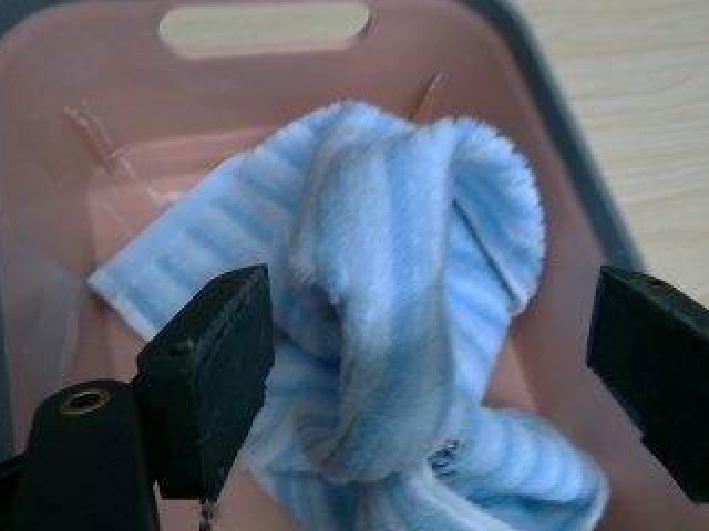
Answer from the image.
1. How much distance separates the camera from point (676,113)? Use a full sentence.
Measured from the camera, point (676,113) is 32.3 cm away.
